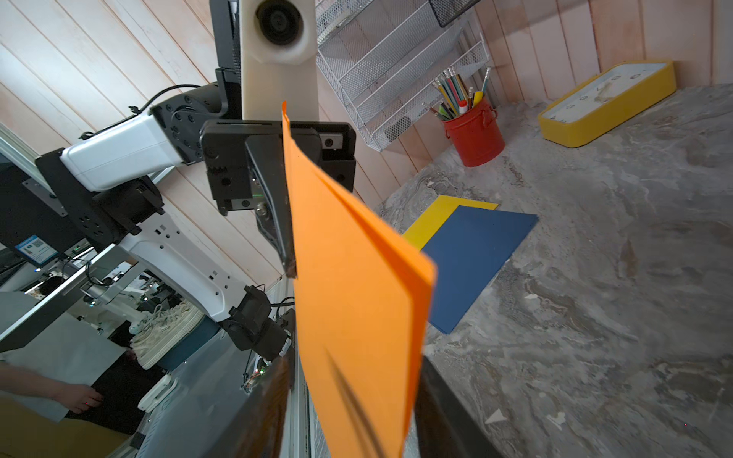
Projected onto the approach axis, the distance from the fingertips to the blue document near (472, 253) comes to 28.2 centimeters.
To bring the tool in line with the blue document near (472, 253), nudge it right.
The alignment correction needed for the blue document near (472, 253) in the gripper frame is 18.7 centimeters right and 12.9 centimeters down.
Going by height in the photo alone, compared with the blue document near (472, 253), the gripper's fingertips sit lower.
